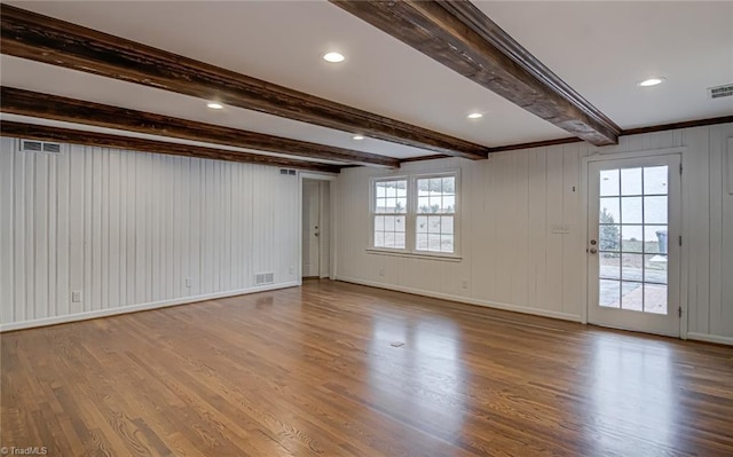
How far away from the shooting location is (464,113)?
400 centimetres

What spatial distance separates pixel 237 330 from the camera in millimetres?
4789

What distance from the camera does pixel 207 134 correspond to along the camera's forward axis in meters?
4.57

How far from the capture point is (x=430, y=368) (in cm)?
359

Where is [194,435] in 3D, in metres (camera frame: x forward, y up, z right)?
(2.49, -1.29, -1.07)

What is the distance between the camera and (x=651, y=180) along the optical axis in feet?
15.3

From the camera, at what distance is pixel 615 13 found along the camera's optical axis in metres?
2.05

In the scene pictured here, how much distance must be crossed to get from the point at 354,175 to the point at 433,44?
20.3ft

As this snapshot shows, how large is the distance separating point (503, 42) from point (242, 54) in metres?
1.60

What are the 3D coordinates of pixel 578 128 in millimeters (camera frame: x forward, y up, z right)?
(3945, 981, 2091)

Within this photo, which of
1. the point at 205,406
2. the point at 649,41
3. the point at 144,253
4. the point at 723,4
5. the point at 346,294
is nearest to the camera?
the point at 723,4

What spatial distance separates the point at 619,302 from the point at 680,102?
7.95 ft

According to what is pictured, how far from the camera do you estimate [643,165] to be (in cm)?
469

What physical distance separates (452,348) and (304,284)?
4.41 meters

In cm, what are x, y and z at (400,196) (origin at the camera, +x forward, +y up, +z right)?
(739, 59, 62)

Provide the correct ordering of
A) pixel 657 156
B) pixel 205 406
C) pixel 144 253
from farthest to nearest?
pixel 144 253 → pixel 657 156 → pixel 205 406

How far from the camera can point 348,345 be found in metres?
4.23

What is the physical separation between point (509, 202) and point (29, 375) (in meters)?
5.76

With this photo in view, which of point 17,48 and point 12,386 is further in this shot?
point 12,386

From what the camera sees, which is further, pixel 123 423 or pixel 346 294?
pixel 346 294

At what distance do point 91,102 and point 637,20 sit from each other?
13.9ft

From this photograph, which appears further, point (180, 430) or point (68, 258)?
point (68, 258)

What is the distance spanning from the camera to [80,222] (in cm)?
520
